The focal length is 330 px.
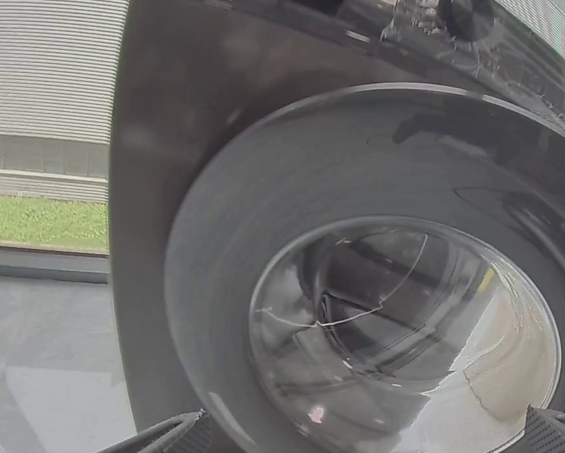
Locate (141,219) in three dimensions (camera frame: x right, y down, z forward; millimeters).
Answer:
(-135, -7, 318)

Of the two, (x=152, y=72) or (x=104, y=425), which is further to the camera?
(x=104, y=425)

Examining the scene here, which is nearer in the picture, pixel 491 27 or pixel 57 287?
pixel 491 27

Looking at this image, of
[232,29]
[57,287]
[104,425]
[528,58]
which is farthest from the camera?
[57,287]

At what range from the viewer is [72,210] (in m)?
0.94

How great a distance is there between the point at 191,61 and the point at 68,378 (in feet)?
2.46

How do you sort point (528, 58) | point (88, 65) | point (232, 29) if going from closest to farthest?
point (232, 29) → point (528, 58) → point (88, 65)

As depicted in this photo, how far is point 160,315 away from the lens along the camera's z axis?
368 millimetres

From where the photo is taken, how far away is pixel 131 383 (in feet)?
1.33

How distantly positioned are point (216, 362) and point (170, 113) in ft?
0.83

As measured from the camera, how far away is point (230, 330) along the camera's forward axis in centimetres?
34.0

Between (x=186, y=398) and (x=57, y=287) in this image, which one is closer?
(x=186, y=398)

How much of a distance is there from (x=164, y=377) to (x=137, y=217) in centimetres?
22.5

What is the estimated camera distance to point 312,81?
28.7 cm

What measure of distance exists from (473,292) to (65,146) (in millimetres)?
1048

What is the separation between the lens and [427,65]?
291 mm

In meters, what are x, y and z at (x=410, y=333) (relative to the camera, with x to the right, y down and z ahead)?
(0.203, 0.175, 0.496)

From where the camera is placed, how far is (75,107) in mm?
827

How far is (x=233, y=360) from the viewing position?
0.35 metres

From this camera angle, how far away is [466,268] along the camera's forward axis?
1.510ft

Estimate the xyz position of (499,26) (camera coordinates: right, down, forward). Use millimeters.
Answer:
(226, -228, 285)

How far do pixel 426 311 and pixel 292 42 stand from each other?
16.77 inches

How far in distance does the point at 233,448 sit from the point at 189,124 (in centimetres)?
53.7
